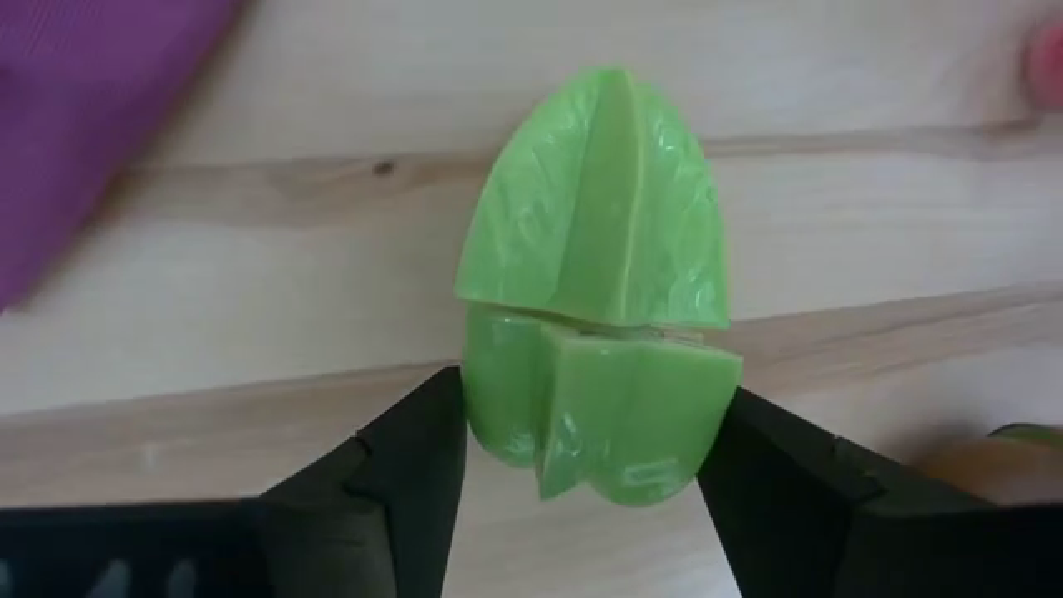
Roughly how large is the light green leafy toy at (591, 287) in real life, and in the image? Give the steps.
Actual size ≈ 7.2 cm
Edge pixels: (568, 86), (617, 501)
Size in pixels = sqrt((617 - 568)^2 + (501 - 86)^2) = 418 px
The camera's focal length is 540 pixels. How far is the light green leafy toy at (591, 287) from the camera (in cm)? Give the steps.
Depth = focal length * actual size / size in pixels = 540 * 7.2 / 418 = 9.3 cm
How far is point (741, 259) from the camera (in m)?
0.14
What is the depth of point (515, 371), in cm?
8.9
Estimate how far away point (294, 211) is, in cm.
11.2
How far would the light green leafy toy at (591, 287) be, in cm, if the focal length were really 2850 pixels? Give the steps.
Depth = focal length * actual size / size in pixels = 2850 * 7.2 / 418 = 49.1 cm
